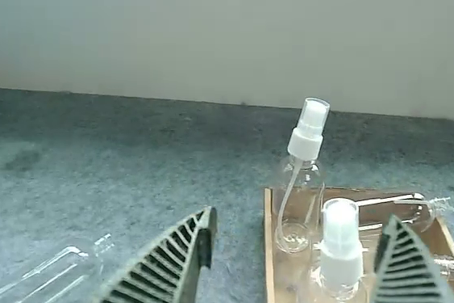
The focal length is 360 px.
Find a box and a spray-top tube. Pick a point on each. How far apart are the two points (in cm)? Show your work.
Box: pixel (438, 238), depth ~ 30.9 cm
Spray-top tube: pixel (306, 141), depth ~ 25.4 cm
Gap across the image ~ 14.5 cm
Depth gap = 30.9 - 25.4 = 5.5 cm
Straight-line distance = sqrt(gap across the image**2 + depth gap**2) = sqrt(14.5**2 + 5.5**2) = 15.5 cm
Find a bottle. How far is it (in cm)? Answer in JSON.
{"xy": [47, 291], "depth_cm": 29.4}
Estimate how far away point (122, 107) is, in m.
0.486
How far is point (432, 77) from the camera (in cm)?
45.9
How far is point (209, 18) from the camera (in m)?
0.427
